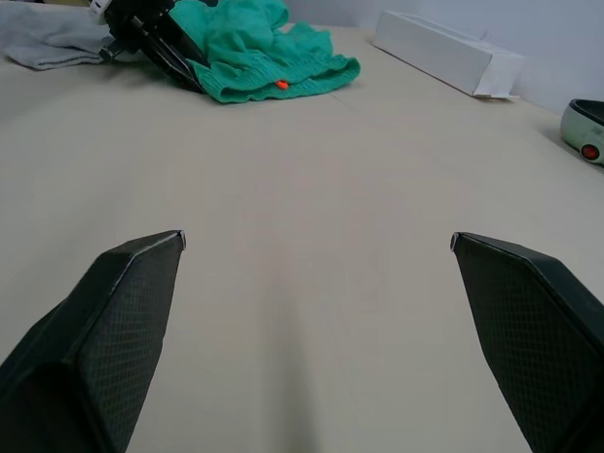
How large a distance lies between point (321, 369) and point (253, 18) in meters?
0.388

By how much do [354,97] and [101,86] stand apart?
284 millimetres

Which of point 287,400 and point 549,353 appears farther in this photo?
point 287,400

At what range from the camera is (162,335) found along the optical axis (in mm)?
86

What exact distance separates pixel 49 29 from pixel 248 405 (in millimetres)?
471

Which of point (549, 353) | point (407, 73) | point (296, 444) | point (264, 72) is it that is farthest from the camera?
point (407, 73)

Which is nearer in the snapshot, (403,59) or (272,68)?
(272,68)

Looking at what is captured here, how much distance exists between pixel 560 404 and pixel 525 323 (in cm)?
1.4

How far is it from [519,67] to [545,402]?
2.219ft

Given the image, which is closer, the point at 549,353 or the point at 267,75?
the point at 549,353

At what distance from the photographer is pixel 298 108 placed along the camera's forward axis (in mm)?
414

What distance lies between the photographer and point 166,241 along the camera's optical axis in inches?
3.47

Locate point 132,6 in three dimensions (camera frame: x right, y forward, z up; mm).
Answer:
(-155, 341, 200)

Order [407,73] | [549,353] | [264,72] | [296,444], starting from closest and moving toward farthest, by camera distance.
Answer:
[549,353]
[296,444]
[264,72]
[407,73]

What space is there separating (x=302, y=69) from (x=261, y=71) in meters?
0.076

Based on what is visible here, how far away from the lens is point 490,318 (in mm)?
83

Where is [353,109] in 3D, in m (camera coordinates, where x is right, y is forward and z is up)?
(0.059, 0.441, 0.135)

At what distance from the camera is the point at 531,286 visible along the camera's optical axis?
0.068 meters

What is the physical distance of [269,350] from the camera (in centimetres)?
16.2

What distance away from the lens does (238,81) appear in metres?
0.377

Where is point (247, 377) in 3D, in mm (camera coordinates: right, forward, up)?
(-21, 151, -59)

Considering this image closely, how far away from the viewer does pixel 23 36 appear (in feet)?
1.324

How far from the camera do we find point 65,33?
0.411 metres
